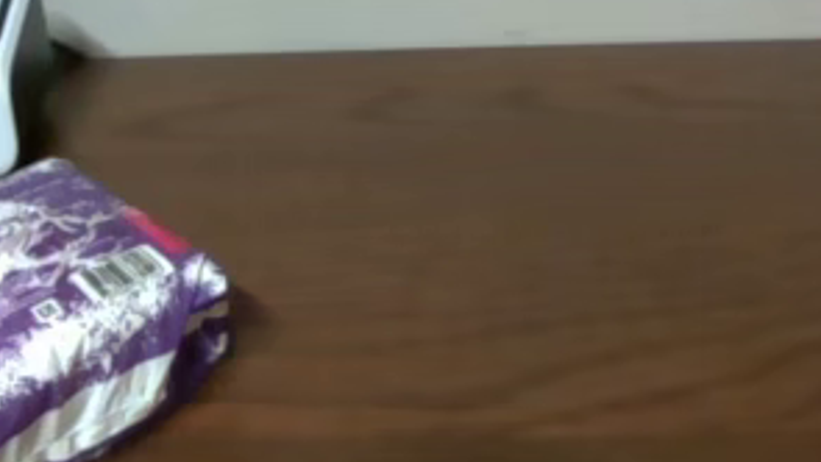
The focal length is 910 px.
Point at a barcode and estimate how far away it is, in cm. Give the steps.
Pixel: (132, 265)
Opposite edges: (85, 288), (161, 253)
Size in the image = √((161 - 85)² + (288 - 253)²) = 84 px
Actual size ≈ 2.9 cm
Depth = focal length × actual size / size in the image = 910 × 2.9 / 84 = 31.4 cm
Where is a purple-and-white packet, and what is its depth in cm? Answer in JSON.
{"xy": [1, 327], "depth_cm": 28.1}
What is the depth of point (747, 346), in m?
0.35
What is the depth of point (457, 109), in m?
0.53
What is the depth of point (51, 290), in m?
0.29
